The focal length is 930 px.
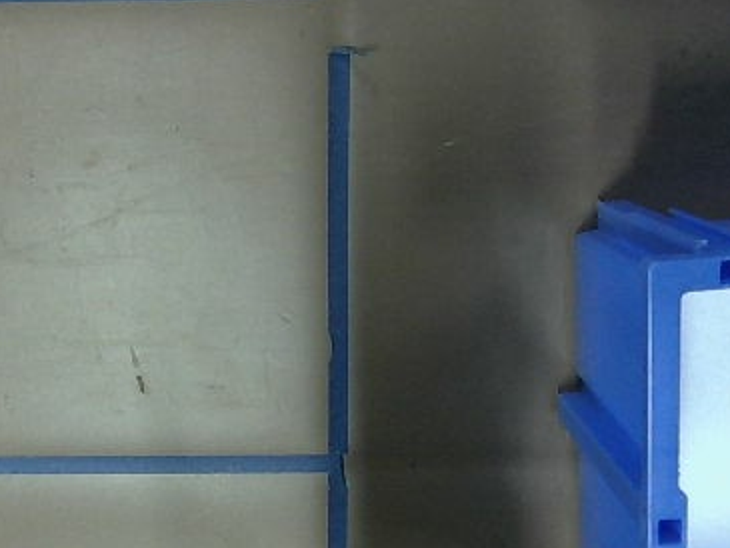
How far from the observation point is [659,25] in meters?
0.439

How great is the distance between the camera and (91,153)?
17.27 inches

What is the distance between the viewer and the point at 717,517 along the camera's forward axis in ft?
1.573

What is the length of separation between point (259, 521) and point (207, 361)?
92mm

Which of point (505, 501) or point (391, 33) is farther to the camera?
point (505, 501)

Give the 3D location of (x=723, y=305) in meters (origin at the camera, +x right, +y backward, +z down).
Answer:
(0.170, -0.458, 0.015)

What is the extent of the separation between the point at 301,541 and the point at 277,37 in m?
0.259

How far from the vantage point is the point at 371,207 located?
17.76 inches

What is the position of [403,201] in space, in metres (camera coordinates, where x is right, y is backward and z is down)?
(0.018, -0.451, -0.035)

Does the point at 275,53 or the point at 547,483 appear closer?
the point at 275,53

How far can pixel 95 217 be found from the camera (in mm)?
446

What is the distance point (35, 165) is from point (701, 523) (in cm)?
37.5

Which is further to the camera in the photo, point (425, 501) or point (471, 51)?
point (425, 501)

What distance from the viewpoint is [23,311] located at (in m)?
0.454

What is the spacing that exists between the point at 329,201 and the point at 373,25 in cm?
8.5

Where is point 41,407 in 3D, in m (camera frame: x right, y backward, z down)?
(-0.167, -0.466, 0.069)

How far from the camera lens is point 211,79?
0.434 m

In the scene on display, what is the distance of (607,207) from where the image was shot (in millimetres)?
447

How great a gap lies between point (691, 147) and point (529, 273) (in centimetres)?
9.5

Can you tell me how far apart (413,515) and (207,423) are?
0.388 ft

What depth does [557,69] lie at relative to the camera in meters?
0.441
